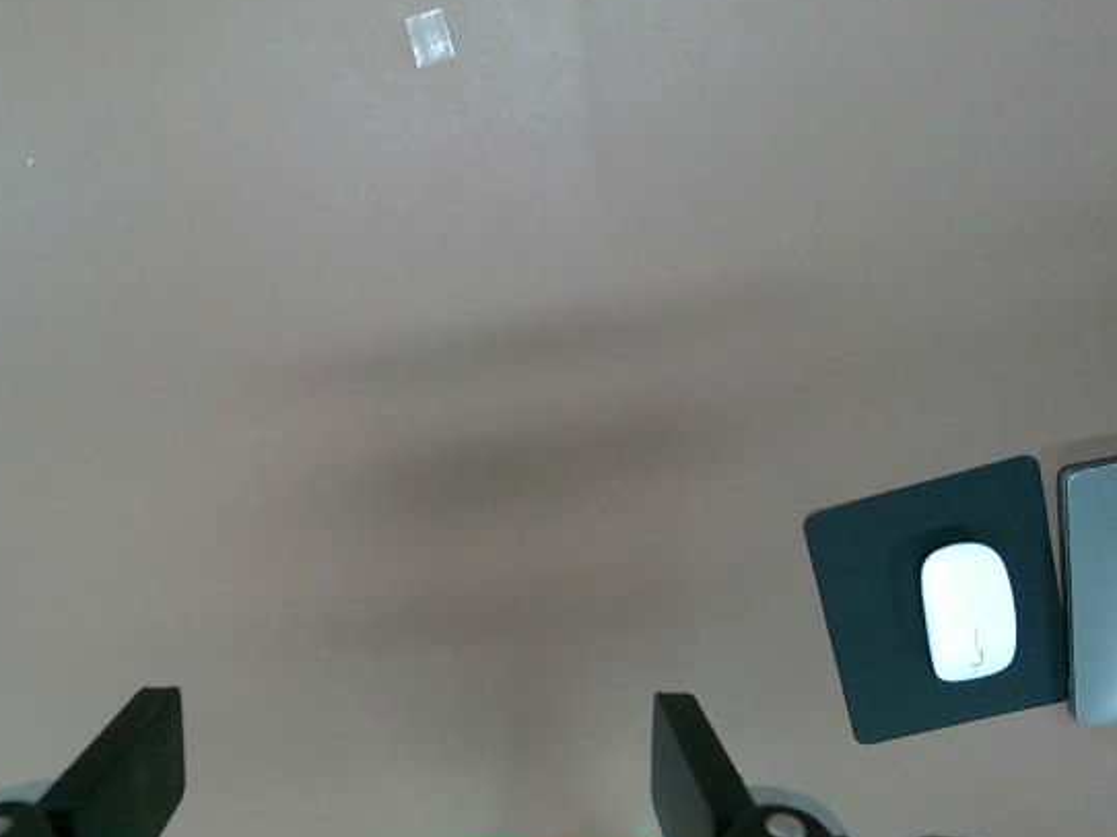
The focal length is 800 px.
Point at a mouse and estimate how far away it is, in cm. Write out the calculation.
Location: (969, 609)
Opposite edges: (926, 616), (1012, 605)
Size in the image = sqrt((1012 - 926)^2 + (616 - 605)^2) = 87 px
Actual size ≈ 5.8 cm
Distance = focal length * actual size / size in the image = 800 * 5.8 / 87 = 53.3 cm
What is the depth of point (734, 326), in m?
0.534
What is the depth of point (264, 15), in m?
0.496
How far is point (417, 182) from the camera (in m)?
0.520
